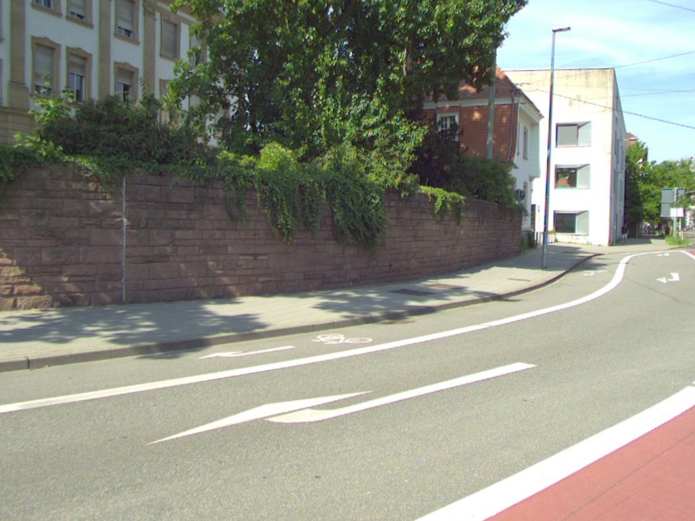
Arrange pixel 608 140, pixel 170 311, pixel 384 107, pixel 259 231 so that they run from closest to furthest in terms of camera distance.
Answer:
1. pixel 170 311
2. pixel 259 231
3. pixel 384 107
4. pixel 608 140

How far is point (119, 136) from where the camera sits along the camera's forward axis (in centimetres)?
1181

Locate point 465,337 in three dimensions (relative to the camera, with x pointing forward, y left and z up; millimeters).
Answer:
(9952, -1702, -1076)

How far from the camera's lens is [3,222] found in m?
10.3

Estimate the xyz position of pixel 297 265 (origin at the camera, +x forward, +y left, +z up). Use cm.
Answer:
(1454, 110, -10)

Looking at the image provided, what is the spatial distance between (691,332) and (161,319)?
8.13 m

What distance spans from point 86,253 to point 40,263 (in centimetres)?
74

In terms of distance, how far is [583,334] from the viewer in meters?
10.3

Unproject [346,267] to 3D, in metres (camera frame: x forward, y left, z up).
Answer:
(15.86, 0.04, -0.15)

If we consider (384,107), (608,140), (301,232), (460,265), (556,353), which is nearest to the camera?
(556,353)

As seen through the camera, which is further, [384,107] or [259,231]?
[384,107]

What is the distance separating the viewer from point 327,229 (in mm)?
15214

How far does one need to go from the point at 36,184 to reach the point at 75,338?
331cm

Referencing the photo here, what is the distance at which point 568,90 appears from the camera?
181 feet

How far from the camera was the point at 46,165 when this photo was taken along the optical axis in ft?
34.9

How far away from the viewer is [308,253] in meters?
14.8

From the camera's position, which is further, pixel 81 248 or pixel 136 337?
pixel 81 248

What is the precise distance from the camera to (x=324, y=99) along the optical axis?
20503mm

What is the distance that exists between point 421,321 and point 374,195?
517 cm

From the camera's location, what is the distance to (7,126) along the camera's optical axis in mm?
30490

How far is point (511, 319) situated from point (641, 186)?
78006 millimetres

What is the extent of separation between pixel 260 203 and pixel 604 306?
7.40 metres
